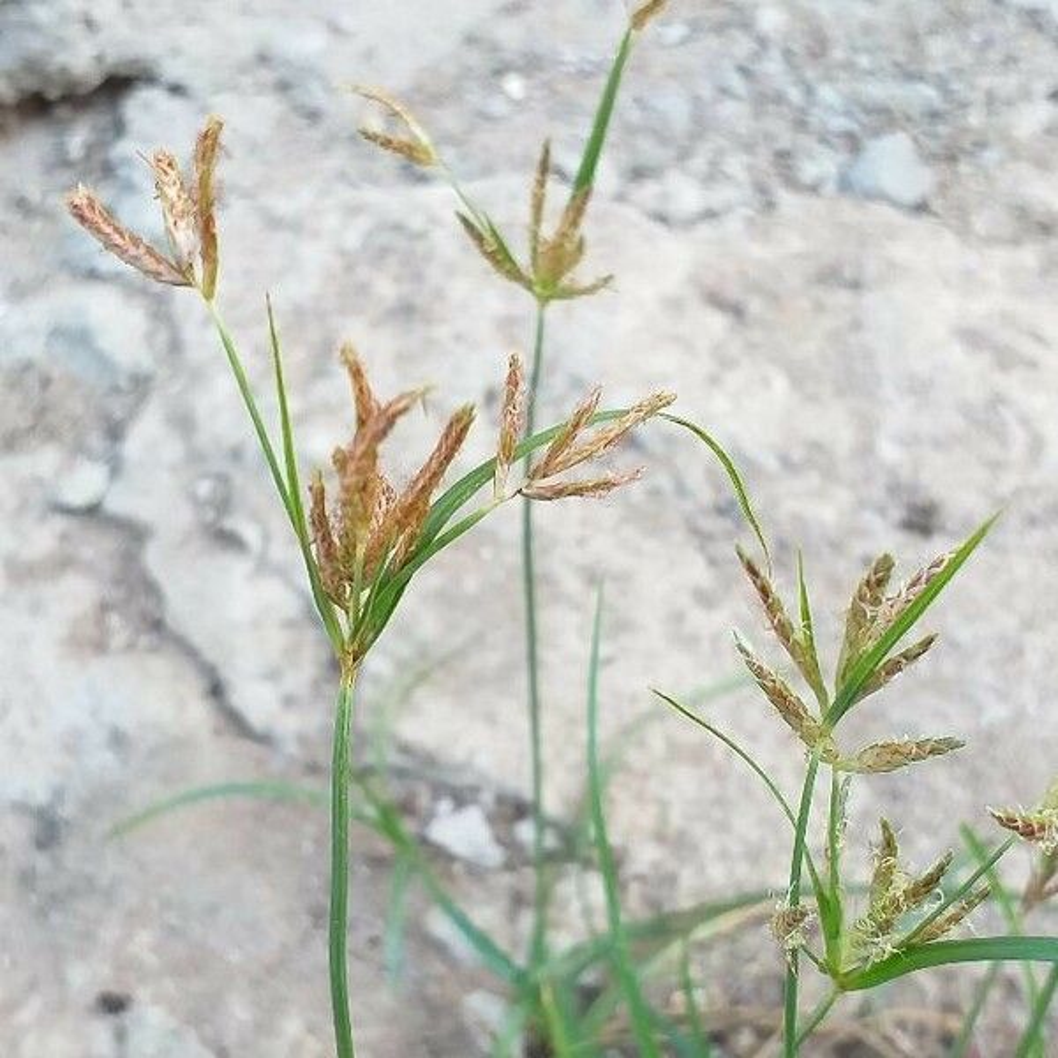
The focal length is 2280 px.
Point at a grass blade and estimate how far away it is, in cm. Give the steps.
Pixel: (605, 854)
Opposite edges: (598, 593), (644, 1055)
Span in the image = sqrt((644 - 598)**2 + (1055 - 593)**2) = 464 px
Actual span ~ 7.0 cm
Depth = focal length * actual span / span in the image = 2280 * 7.0 / 464 = 34.4 cm
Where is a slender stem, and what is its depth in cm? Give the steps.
Pixel: (533, 674)
Opposite edges: (538, 304), (538, 965)
Span in the image = 965 - 304 = 661 px
Actual span ~ 10.8 cm
Depth = focal length * actual span / span in the image = 2280 * 10.8 / 661 = 37.3 cm
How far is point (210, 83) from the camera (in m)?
0.54
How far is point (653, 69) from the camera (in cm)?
54.5
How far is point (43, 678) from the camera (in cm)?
42.4
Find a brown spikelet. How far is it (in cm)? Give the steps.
Pixel: (207, 201)
Opposite edges: (208, 119), (208, 300)
Span in the image = 300 - 119 = 181 px
Actual span ~ 2.0 cm
Depth = focal length * actual span / span in the image = 2280 * 2.0 / 181 = 25.2 cm
